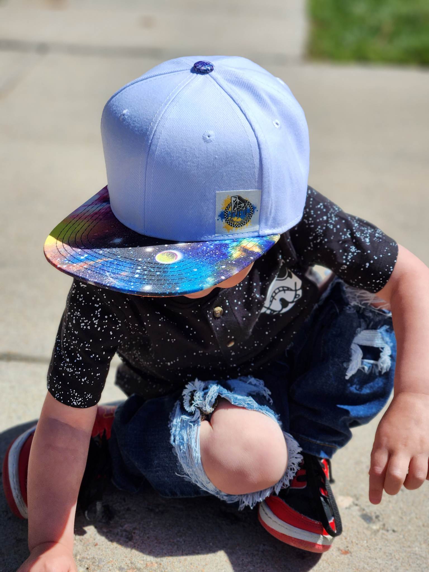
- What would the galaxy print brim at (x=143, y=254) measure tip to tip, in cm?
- 17.0 cm end to end.
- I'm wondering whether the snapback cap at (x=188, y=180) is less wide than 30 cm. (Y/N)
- Y
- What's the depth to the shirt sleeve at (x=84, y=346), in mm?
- That's 835 mm.
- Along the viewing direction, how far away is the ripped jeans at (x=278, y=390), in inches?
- About 37.2 in.
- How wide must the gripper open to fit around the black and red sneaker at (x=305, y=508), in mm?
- Around 70 mm, I'd say.
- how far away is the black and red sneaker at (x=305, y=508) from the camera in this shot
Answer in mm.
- The depth is 890 mm.
